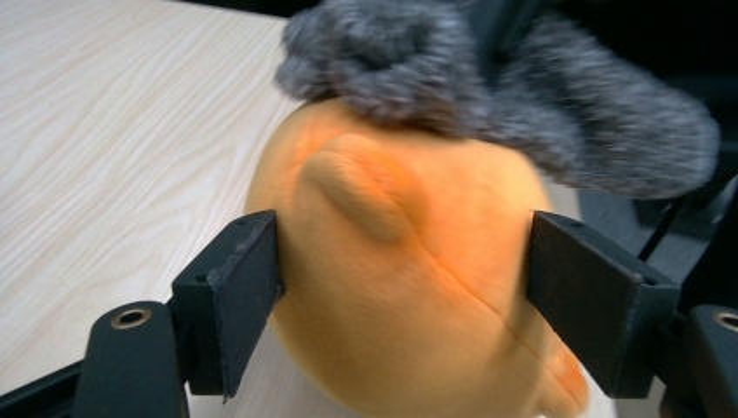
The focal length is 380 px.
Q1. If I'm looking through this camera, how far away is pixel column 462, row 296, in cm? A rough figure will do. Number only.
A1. 9

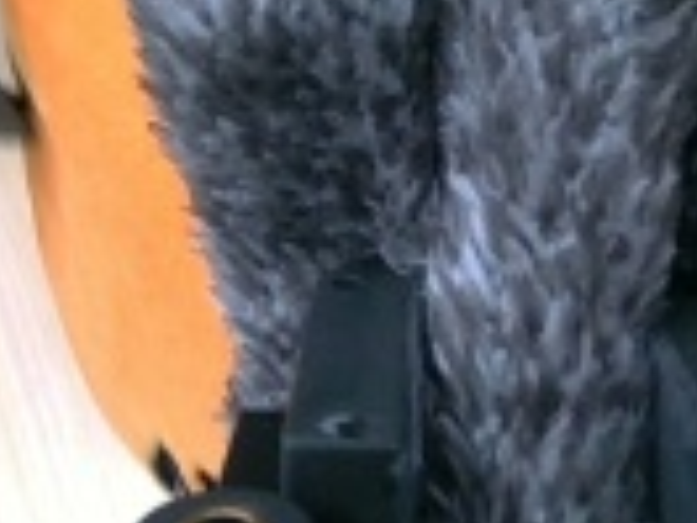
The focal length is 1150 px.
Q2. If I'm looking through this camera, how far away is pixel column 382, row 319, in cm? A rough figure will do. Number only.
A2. 8

